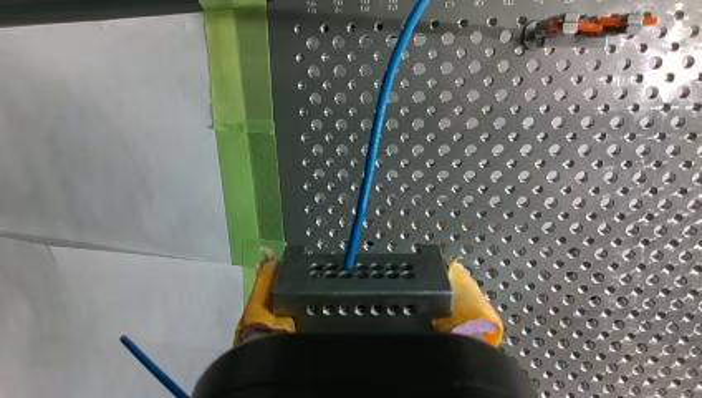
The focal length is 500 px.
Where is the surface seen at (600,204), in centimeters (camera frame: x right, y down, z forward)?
(18.6, -0.6, 37.6)

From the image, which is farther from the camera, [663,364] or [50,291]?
[50,291]

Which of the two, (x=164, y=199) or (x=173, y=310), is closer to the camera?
(x=164, y=199)

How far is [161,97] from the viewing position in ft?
1.341

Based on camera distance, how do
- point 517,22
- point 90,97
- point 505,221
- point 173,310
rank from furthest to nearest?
point 173,310 > point 90,97 > point 505,221 > point 517,22

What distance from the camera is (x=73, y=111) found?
42.8 centimetres

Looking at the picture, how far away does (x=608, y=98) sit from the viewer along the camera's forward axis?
35.3 centimetres

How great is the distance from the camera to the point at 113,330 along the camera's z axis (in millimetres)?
496

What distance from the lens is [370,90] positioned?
378 millimetres

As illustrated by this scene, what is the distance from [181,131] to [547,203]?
0.299 meters

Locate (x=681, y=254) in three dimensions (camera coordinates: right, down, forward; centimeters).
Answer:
(24.8, 3.1, 37.8)

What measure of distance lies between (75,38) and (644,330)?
51.5 cm

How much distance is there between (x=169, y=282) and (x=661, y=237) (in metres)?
0.413

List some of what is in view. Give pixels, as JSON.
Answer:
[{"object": "connector", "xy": [363, 277]}, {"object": "blue cable", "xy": [376, 141]}]

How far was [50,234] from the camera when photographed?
47.6 centimetres

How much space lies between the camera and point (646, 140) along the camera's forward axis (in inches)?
14.07

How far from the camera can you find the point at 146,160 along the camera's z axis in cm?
42.8

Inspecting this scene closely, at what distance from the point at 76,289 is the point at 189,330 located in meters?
0.118
